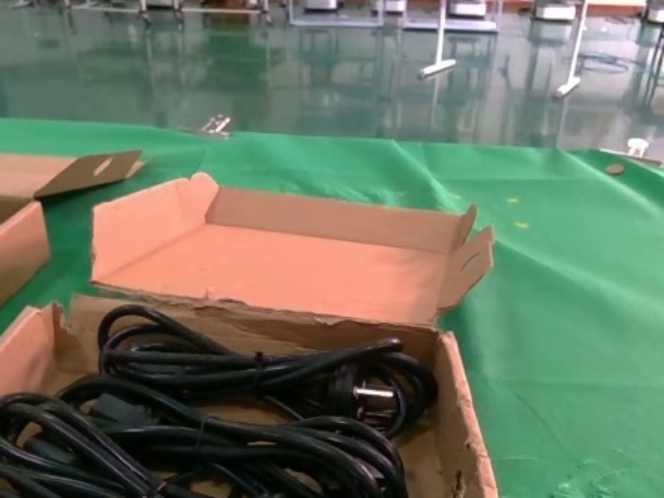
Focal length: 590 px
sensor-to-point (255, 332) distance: 0.354 meters.
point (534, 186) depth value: 0.609 meters.
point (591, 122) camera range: 2.736 meters.
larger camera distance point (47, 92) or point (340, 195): Point (47, 92).
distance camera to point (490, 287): 0.448 meters.
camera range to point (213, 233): 0.516 meters.
